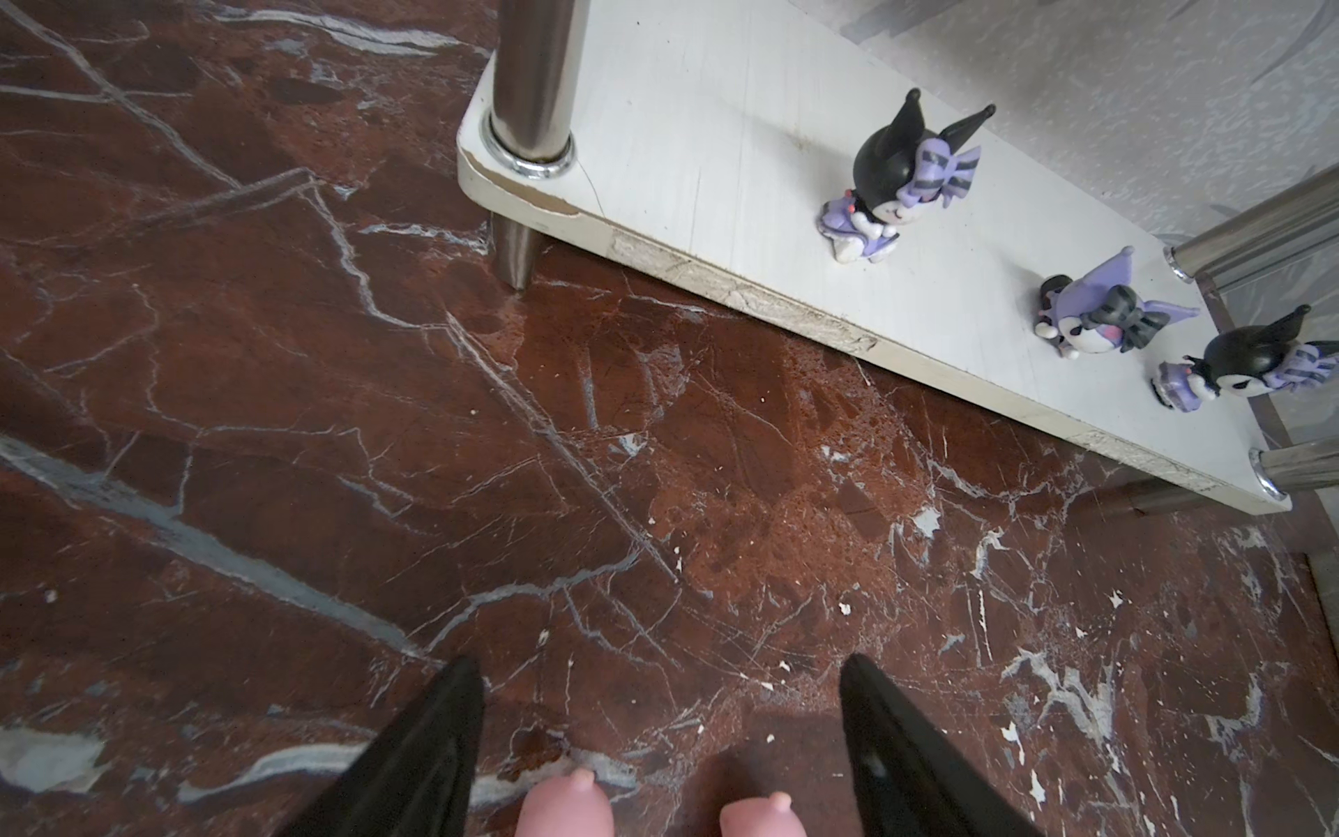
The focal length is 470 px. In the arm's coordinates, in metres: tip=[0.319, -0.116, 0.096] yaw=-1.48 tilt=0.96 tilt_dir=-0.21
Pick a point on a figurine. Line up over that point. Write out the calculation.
Figurine: pixel (1095, 315)
Going straight down, the gripper lands at: (568, 673)
Error right in the picture ≈ 0.209 m
Error up in the picture ≈ 0.133 m
Picture right, in the arm's axes = (cos(yaw), sin(yaw)) = (cos(-1.48), sin(-1.48)) = (0.091, -0.996)
Picture up, in the arm's axes = (-sin(yaw), cos(yaw)) = (0.996, 0.091)
Move = error right × picture right + error up × picture up = 0.209 × (0.091, -0.996) + 0.133 × (0.996, 0.091) = (0.151, -0.196) m
Goal = tip + move = (0.319, -0.116) + (0.151, -0.196) = (0.470, -0.312) m
Distance to move = √(0.151² + (-0.196)²) = 0.247 m
Lined up to begin with (within 0.02 m)? 0.247 ≥ 0.02, so no
